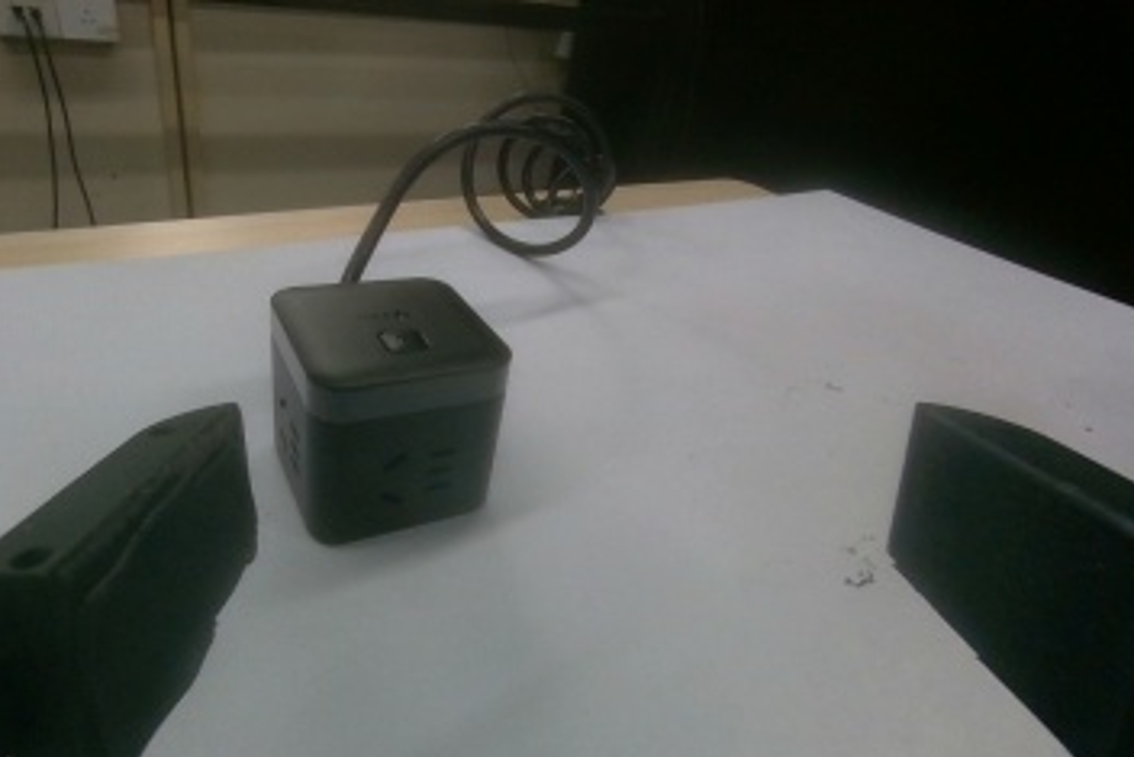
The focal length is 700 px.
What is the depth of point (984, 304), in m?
0.454
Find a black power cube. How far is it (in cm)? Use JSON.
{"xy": [388, 355], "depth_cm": 19.1}
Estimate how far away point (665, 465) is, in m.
0.263
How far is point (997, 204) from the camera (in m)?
0.781
